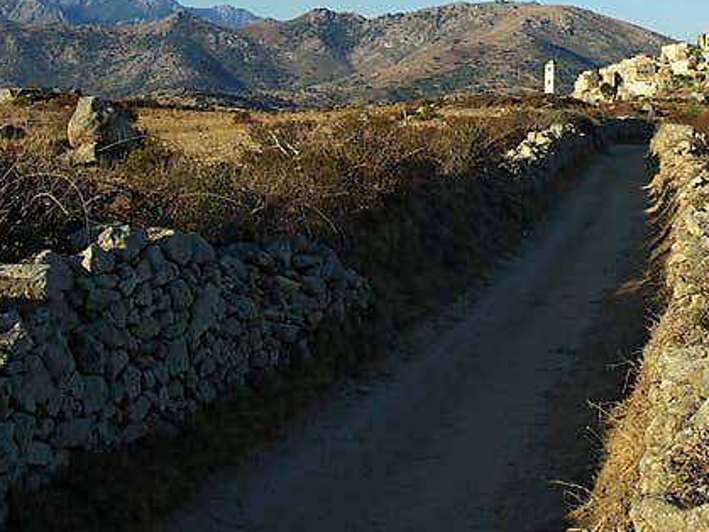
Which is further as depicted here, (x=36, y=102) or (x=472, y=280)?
(x=36, y=102)

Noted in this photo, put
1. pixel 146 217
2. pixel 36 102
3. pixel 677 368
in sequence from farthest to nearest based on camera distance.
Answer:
pixel 36 102
pixel 146 217
pixel 677 368

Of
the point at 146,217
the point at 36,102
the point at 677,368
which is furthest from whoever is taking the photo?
the point at 36,102

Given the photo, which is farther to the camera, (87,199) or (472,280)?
(472,280)

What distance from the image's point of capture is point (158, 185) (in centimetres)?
1004

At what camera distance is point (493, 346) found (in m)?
12.1

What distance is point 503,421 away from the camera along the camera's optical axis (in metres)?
9.48

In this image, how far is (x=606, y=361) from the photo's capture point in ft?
36.5

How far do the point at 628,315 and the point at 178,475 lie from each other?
783 centimetres

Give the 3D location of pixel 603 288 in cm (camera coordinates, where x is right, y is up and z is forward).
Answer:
(444, -41, 1488)

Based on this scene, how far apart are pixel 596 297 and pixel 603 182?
16972mm

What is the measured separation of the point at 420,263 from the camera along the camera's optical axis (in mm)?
14521

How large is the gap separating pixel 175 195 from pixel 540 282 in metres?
7.96

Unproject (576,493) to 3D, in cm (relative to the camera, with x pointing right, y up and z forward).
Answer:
(202, -207, 767)

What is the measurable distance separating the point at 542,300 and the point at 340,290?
174 inches

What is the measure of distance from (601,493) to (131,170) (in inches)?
267

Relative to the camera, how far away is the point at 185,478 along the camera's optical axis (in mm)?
7890

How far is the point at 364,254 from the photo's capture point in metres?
13.2

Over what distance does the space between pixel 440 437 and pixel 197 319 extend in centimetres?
283

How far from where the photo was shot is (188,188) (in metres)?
10.4

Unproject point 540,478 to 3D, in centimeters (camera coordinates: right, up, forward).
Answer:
(179, -204, 814)

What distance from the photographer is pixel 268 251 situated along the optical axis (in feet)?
35.1

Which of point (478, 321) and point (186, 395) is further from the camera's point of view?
point (478, 321)
